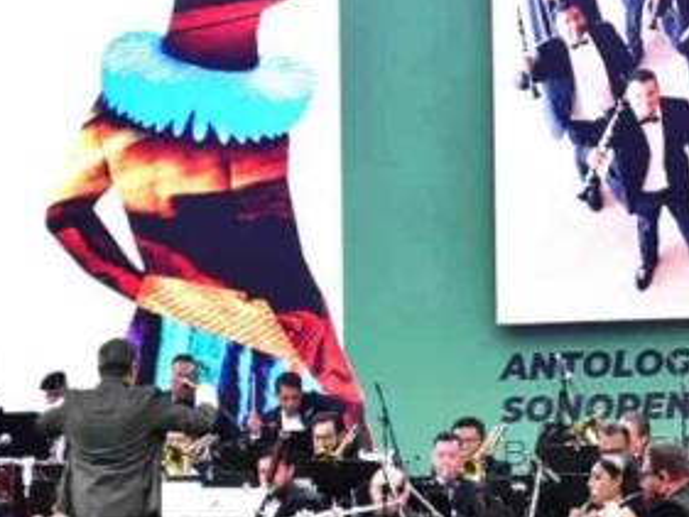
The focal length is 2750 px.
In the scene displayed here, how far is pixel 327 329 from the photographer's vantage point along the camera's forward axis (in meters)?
19.0

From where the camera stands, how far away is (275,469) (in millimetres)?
15130

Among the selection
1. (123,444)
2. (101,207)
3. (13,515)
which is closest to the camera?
(123,444)

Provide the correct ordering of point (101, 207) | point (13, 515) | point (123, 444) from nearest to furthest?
point (123, 444) → point (13, 515) → point (101, 207)

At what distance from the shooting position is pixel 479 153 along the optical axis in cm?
1896

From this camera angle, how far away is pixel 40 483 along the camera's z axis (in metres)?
14.8

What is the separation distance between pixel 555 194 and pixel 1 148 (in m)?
4.05

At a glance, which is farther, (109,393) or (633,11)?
(633,11)

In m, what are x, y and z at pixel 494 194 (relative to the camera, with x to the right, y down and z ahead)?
(1.03, -0.44, 18.87)

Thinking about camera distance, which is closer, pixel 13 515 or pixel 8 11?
pixel 13 515

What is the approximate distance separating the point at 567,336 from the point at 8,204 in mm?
4132

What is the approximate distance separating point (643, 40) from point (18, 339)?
4875 millimetres

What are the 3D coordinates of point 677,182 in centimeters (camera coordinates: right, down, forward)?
(223, -51, 1831)

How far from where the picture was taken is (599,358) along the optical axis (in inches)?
729

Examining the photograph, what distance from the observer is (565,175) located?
18.5 m

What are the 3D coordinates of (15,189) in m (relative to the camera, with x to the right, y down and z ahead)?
(-2.33, -0.49, 19.67)

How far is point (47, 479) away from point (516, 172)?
5.07 meters

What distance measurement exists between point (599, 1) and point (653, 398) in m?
2.70

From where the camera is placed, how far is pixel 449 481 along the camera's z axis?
15060 millimetres

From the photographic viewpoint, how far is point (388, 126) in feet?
62.9

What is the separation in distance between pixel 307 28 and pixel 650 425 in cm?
366

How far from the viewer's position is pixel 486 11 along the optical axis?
62.3 ft

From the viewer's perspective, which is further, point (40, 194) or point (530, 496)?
point (40, 194)
